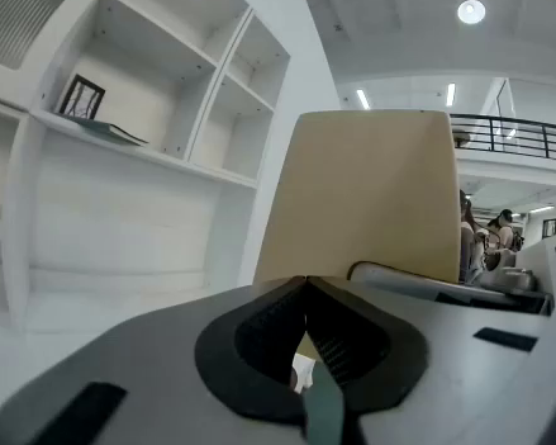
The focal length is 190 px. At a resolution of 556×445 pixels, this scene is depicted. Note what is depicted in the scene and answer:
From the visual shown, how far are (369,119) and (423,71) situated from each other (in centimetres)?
489.8

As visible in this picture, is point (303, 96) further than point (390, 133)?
Yes

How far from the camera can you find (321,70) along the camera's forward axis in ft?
4.388

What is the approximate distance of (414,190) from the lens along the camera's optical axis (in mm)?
122

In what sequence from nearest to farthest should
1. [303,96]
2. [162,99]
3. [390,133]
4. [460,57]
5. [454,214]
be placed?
1. [454,214]
2. [390,133]
3. [162,99]
4. [303,96]
5. [460,57]

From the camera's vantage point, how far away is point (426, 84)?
2785 mm

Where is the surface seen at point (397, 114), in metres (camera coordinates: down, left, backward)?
(-0.095, -0.107, -0.134)

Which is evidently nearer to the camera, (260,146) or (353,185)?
(353,185)

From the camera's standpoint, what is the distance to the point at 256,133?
0.732 m

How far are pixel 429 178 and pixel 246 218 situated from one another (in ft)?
2.214

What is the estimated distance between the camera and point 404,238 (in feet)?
0.395

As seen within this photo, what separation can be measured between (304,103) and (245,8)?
895 mm

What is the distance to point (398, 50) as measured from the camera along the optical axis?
2439mm

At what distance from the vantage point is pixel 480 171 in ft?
9.911

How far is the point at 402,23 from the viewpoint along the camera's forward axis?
192.2 centimetres

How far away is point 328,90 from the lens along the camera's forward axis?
4.934ft

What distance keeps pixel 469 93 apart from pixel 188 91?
545.8 centimetres

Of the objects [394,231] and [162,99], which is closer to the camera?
[394,231]

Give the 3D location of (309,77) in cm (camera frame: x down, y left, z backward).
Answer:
(-114.2, -22.9, -122.9)

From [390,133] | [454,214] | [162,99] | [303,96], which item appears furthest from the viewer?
[303,96]

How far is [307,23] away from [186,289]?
6.598ft

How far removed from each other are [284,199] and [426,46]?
4.840m

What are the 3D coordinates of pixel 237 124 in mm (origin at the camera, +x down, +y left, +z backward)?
(-449, 201, -818)
